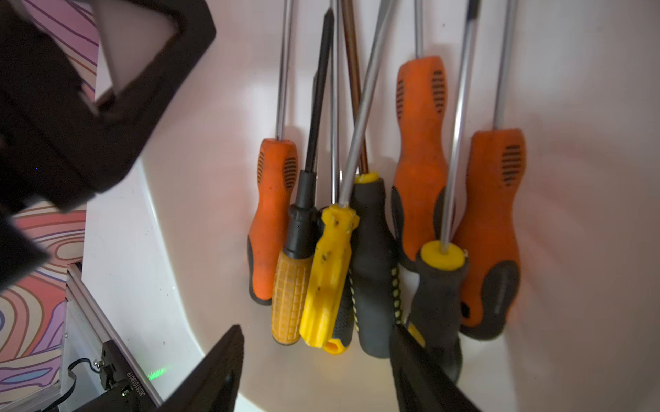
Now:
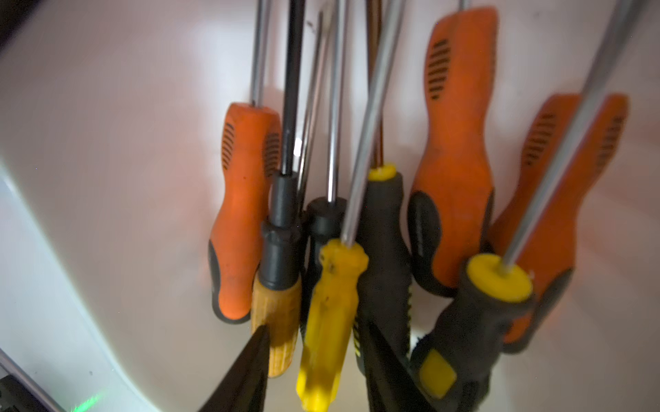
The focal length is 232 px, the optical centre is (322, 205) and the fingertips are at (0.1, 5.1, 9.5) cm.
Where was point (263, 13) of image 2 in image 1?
[283, 76]
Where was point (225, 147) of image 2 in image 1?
[259, 168]
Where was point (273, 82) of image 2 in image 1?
[291, 122]
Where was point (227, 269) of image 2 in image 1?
[258, 256]
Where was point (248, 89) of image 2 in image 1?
[274, 128]
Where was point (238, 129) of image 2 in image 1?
[267, 155]
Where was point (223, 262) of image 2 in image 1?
[255, 250]
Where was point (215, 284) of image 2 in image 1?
[250, 270]
